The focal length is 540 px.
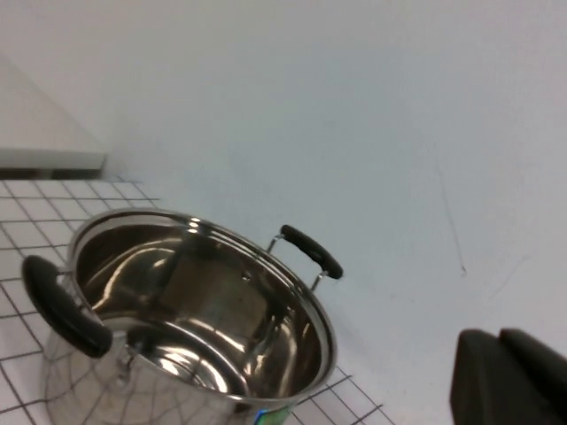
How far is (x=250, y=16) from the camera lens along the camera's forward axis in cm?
68.3

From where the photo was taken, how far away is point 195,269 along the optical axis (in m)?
0.523

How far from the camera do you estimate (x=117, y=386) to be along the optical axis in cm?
33.8

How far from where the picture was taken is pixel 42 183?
0.695 meters

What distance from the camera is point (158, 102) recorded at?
0.793 metres

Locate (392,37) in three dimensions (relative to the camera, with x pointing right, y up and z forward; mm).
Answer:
(120, 201, 582)

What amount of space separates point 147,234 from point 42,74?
0.595 metres

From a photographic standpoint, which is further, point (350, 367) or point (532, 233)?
point (350, 367)

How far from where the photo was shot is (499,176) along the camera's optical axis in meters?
0.534

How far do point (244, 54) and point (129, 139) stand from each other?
0.252 m

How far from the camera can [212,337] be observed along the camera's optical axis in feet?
1.754

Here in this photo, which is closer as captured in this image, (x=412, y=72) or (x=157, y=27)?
(x=412, y=72)

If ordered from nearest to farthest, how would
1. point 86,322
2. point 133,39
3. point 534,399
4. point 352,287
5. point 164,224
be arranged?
point 534,399, point 86,322, point 164,224, point 352,287, point 133,39

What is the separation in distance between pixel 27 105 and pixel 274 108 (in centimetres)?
44.4

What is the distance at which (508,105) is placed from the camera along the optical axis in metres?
0.522

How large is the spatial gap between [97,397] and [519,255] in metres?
0.405

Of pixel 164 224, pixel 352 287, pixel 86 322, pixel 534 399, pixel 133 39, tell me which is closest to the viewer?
pixel 534 399

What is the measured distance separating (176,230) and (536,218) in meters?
0.342

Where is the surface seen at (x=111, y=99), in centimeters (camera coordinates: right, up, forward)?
(-26.7, 19.6, 84.9)

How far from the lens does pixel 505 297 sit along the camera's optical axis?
545 mm

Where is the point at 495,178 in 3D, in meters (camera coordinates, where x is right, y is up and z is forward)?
(0.212, 0.046, 0.537)

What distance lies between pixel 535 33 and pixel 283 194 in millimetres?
328
